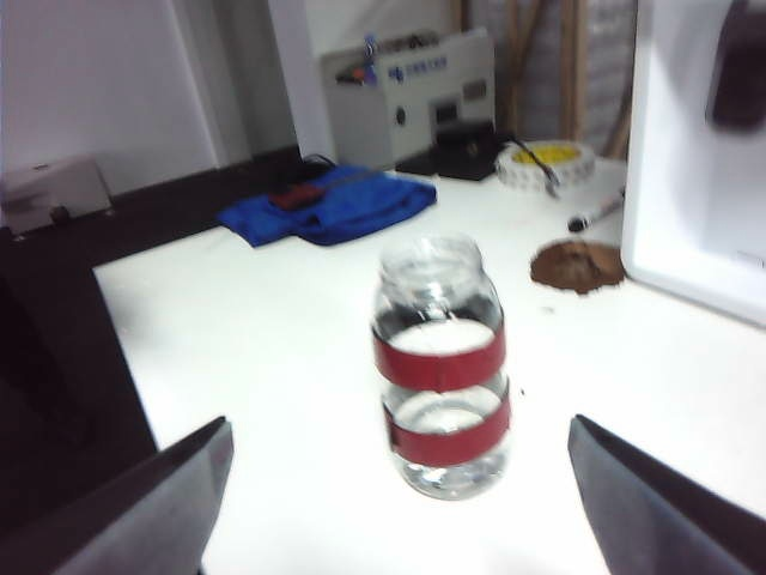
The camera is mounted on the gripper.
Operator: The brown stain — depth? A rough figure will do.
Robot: 48 centimeters
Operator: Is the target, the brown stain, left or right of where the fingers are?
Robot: Right
